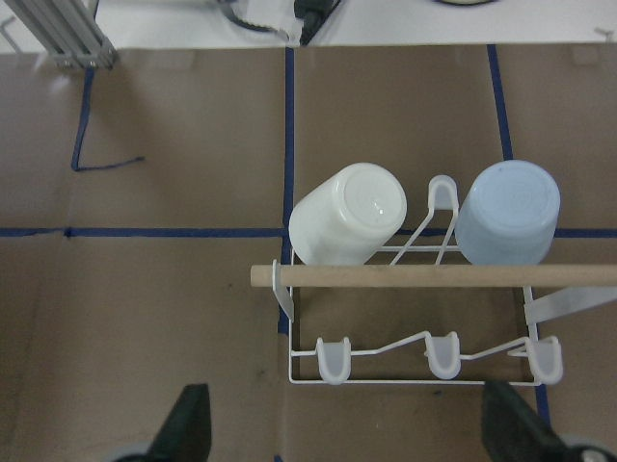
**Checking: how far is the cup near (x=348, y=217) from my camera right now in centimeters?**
Approx. 30 cm.

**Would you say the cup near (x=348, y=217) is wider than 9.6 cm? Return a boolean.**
False

